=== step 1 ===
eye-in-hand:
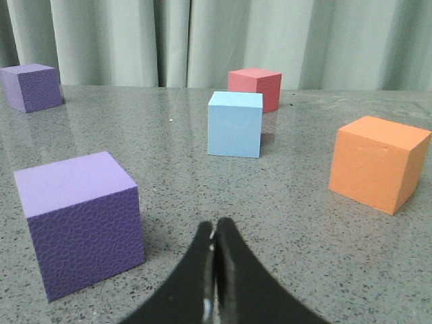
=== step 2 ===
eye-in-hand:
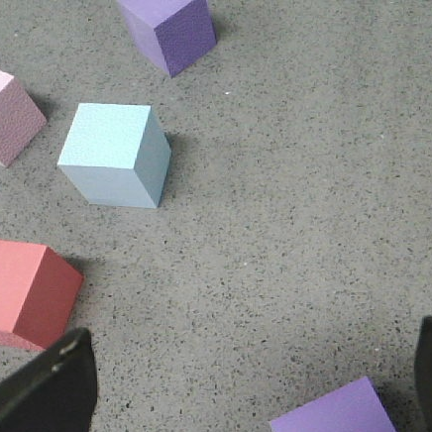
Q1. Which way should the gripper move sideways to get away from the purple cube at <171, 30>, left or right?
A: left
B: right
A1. B

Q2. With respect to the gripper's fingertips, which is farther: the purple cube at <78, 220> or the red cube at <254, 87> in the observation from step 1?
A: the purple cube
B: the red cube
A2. B

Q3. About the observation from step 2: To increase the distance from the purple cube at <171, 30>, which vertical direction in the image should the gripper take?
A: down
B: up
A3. A

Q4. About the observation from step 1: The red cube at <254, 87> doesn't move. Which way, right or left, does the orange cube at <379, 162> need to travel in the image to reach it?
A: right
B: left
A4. B

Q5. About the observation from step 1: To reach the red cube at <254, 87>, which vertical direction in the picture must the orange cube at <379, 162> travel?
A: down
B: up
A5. B

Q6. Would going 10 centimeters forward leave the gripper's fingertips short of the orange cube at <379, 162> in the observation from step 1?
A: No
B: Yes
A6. B

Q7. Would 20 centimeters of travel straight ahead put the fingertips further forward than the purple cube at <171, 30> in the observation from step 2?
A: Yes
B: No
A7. B

